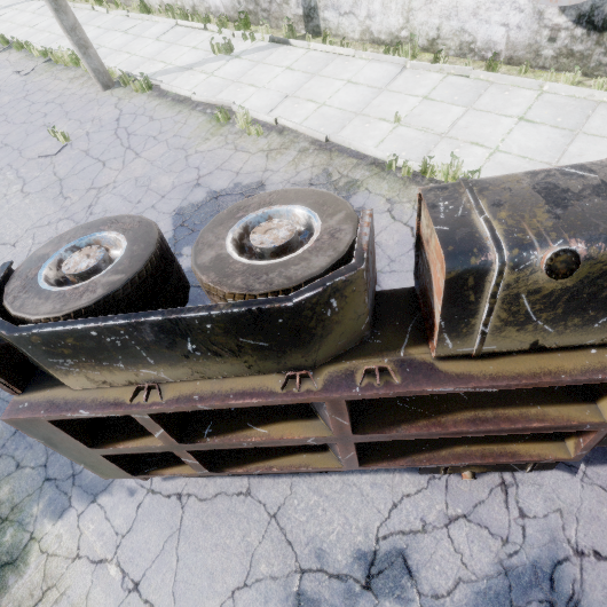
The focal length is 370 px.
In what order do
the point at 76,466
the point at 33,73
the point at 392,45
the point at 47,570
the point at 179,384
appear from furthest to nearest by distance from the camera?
1. the point at 33,73
2. the point at 392,45
3. the point at 76,466
4. the point at 47,570
5. the point at 179,384

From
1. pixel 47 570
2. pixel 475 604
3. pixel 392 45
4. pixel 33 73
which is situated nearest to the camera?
pixel 475 604

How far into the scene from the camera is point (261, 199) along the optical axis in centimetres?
309

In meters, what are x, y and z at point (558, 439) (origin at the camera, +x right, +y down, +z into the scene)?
(2.27, 1.22, 3.21)

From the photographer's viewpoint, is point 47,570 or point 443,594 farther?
point 47,570

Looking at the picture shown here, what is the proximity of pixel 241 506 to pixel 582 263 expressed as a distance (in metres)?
4.09

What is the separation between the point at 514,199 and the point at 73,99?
13550mm

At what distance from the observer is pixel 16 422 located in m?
2.86

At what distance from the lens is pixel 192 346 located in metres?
2.44

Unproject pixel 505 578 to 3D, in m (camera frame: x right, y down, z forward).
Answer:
(1.94, 2.65, 3.41)

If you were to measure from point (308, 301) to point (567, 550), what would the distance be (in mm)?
3701

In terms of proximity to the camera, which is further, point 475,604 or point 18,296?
point 475,604

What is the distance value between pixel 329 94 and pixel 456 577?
927cm

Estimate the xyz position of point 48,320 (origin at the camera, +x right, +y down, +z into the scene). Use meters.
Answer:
(-1.77, 0.12, 2.55)

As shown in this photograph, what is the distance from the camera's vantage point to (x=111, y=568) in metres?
4.10

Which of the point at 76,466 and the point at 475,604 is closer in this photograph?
the point at 475,604

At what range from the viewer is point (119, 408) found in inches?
106

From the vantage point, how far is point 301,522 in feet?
13.1

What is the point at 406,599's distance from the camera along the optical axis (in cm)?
347

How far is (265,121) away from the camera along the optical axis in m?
8.64

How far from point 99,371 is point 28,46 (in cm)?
1761

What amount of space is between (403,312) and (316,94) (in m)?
7.88

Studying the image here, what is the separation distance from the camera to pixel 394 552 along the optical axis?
3.69m
